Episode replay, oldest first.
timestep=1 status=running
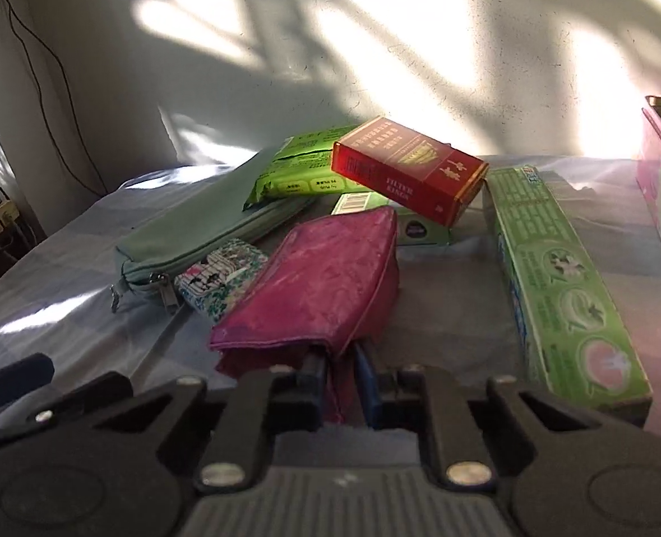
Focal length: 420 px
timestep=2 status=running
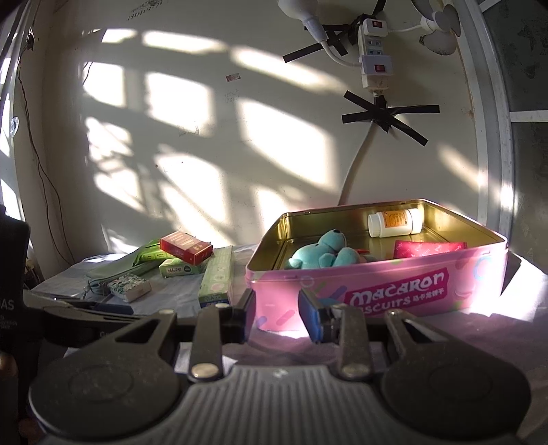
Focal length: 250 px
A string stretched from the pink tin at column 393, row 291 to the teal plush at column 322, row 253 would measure 4.2 in.
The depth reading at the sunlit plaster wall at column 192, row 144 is 21.6 in.
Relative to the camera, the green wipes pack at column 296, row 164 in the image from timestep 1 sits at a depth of 12.5 in.
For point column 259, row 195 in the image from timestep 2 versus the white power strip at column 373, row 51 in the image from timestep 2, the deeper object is point column 259, row 195 in the image from timestep 2.
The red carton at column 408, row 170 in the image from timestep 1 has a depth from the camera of 9.4 in.
